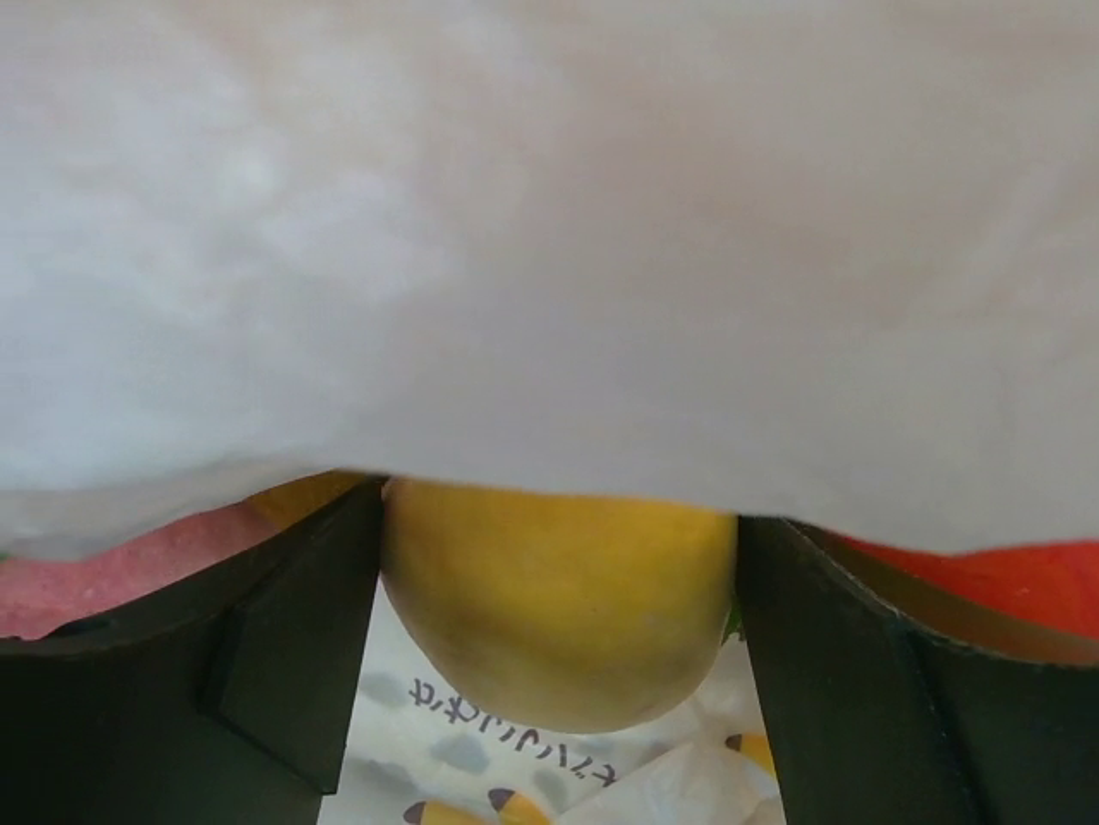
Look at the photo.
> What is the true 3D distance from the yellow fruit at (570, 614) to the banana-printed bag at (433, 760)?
Best guess: 4.9 inches.
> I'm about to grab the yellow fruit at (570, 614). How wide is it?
My estimate is 2.6 inches.
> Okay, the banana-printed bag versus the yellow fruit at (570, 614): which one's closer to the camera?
The yellow fruit, it seems.
